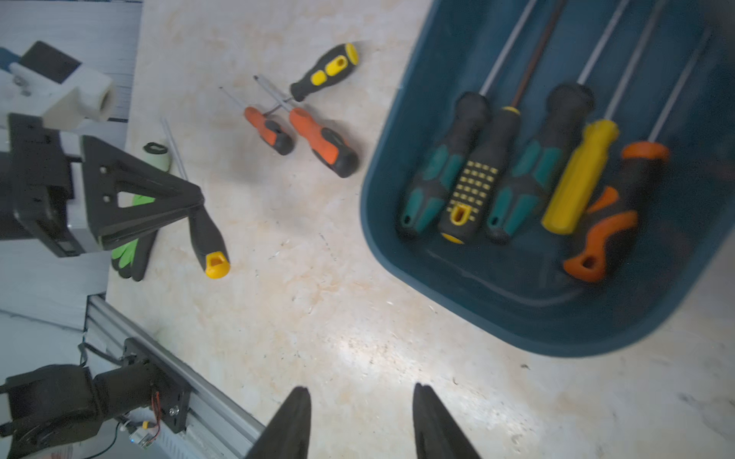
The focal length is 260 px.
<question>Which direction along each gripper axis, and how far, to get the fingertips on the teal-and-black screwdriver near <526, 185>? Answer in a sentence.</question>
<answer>Shift 10.2 cm right, 4.6 cm up and 9.8 cm forward.</answer>
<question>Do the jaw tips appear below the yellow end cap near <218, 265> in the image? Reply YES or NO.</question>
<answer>YES.</answer>
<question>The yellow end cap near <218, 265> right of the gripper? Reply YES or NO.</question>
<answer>NO.</answer>
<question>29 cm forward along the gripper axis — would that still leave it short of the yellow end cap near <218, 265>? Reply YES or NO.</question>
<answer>NO.</answer>
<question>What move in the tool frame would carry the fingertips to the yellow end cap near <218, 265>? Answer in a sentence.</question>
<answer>Measured from the fingertips in the end effector's frame, the yellow end cap near <218, 265> lies 13.0 cm left, 3.1 cm down and 13.3 cm forward.</answer>
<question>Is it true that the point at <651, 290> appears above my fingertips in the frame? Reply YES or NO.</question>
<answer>YES.</answer>
